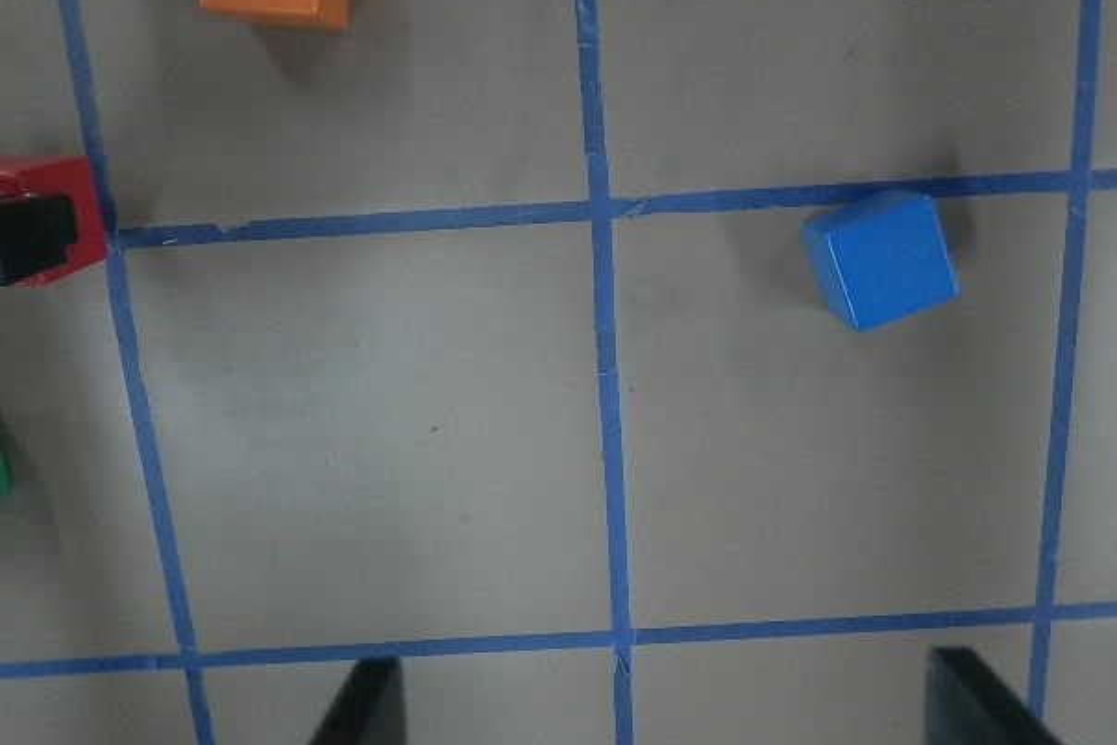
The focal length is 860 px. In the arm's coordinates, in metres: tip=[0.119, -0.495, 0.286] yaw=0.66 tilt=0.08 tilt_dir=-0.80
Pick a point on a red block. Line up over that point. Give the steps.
Red block: pixel (47, 176)
Going straight down, the gripper lands at: (618, 377)
Offset right in the image ≈ -0.250 m
Offset up in the image ≈ 0.105 m
Image right, in the arm's axes = (cos(yaw), sin(yaw)) = (cos(0.66), sin(0.66)) = (0.790, 0.613)
Image up, in the arm's axes = (-sin(yaw), cos(yaw)) = (-0.613, 0.790)
Move = offset right × image right + offset up × image up = -0.250 × (0.790, 0.613) + 0.105 × (-0.613, 0.790) = (-0.262, -0.070) m
Goal = tip + move = (0.119, -0.495) + (-0.262, -0.070) = (-0.143, -0.565) m
Distance to move = √((-0.262)² + (-0.070)²) = 0.271 m
Lined up before the move (within 0.02 m)? 0.271 ≥ 0.02, so no
